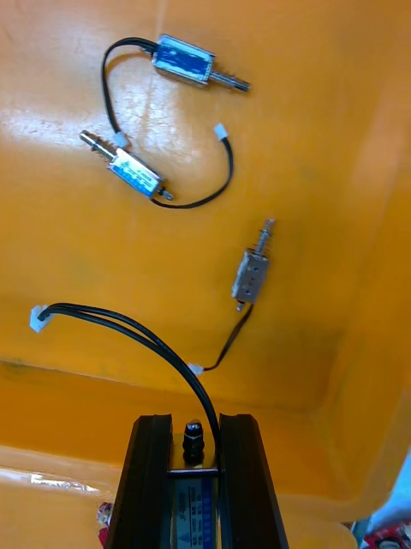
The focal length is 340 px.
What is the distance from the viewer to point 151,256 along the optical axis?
217mm

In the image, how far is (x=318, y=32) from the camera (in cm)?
17.8

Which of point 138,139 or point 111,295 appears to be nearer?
point 138,139

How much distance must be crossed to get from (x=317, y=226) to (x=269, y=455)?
0.15 meters

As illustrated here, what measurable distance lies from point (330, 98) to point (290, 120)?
0.081ft

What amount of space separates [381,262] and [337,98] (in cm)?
9.8

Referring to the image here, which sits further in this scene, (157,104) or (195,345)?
(195,345)

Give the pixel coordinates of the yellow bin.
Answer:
[325,129]

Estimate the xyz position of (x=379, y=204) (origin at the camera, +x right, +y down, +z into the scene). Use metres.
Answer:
(0.111, -0.037, 0.203)

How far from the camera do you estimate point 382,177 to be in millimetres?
198

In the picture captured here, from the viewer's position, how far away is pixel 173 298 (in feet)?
0.74

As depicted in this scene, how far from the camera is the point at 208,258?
0.711 ft

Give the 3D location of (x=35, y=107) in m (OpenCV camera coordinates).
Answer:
(-0.094, -0.092, 0.193)

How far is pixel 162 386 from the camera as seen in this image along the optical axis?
246 millimetres

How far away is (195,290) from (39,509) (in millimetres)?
241

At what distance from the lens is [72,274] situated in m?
0.22

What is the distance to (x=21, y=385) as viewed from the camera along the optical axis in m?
0.23

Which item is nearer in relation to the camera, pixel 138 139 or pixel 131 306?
pixel 138 139
